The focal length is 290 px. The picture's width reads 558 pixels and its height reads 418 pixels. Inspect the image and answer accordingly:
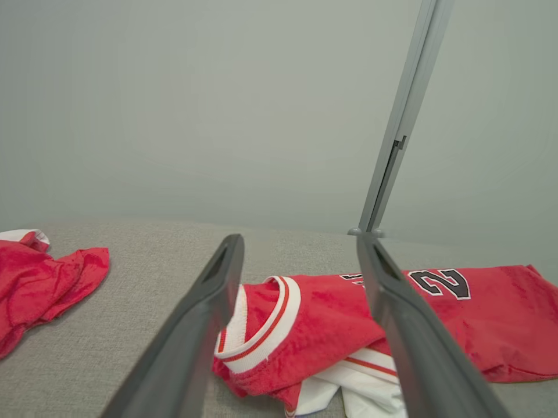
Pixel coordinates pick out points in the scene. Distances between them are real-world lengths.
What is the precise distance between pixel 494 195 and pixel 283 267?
2.323ft

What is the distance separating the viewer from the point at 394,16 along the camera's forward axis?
0.564 meters

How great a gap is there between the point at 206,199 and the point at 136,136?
0.200m

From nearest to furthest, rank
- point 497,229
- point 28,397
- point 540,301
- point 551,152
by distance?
point 28,397, point 540,301, point 551,152, point 497,229

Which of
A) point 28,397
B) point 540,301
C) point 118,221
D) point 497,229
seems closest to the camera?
point 28,397

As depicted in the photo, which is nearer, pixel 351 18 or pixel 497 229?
pixel 351 18

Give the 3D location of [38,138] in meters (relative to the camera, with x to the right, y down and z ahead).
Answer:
(-0.512, -0.151, 0.645)

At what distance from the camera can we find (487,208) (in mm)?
748

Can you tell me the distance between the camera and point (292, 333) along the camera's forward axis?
0.200m

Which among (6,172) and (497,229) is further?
(497,229)

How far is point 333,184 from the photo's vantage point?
2.341 ft

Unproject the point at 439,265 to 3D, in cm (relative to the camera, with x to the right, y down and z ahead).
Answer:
(24.4, 8.5, 40.7)

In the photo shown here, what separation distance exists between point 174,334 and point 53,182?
79.8 cm

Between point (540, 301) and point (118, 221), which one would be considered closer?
point (540, 301)

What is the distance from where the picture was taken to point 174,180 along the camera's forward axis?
2.288ft

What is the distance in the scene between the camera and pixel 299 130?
25.85 inches

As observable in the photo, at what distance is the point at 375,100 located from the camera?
2.069 ft

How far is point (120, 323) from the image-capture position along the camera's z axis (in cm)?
26.1

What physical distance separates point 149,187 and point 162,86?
23.2 cm

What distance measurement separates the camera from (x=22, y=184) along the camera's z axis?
689 millimetres

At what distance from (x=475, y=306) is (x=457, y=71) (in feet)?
1.836

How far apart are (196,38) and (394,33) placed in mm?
400

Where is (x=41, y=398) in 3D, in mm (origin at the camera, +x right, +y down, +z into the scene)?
(-165, 132, 198)
